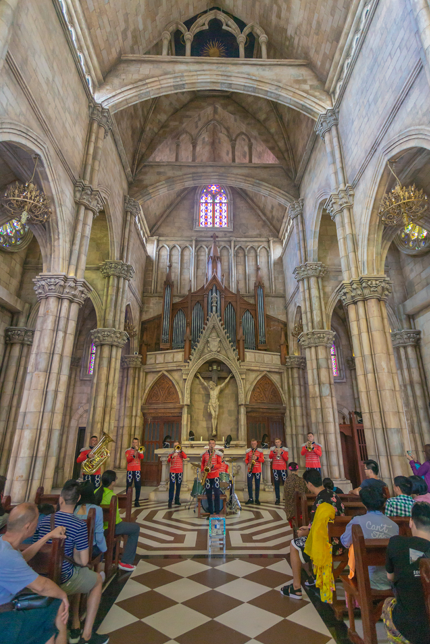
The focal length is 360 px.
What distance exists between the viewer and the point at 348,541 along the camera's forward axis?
10.2 ft

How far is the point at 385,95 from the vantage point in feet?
26.1

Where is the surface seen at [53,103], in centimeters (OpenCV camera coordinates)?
(-376, -510, 841)

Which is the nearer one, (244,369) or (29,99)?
(29,99)

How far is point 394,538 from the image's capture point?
235cm

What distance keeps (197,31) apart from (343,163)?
9.15 m

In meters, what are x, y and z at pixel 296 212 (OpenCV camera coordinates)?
(3.44, -4.61, 15.10)

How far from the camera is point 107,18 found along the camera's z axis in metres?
10.5

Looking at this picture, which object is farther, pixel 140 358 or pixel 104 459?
pixel 140 358

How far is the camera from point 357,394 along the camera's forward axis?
57.2 ft

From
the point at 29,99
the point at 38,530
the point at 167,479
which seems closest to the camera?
the point at 38,530

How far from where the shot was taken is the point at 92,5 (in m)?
9.78

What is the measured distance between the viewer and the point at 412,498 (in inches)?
158

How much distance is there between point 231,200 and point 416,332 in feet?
45.6

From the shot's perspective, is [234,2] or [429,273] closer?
[429,273]

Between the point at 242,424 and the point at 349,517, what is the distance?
11.9m

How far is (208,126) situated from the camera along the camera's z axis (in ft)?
60.7

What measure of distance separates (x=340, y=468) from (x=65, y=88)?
42.6ft

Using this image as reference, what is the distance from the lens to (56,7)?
826cm

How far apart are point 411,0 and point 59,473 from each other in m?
17.2

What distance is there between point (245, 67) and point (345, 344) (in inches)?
509

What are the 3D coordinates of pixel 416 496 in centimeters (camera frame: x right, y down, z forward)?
(233, 202, 410)

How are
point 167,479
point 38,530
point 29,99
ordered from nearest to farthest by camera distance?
point 38,530 < point 29,99 < point 167,479
